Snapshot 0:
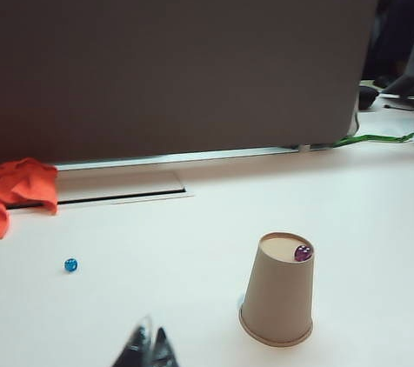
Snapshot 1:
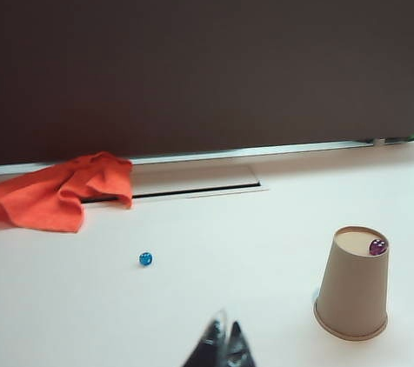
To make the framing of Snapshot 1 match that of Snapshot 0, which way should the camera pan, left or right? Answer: Right
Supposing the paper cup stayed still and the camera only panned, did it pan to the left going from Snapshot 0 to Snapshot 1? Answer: Yes
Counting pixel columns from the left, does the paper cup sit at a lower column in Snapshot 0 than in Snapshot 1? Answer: Yes
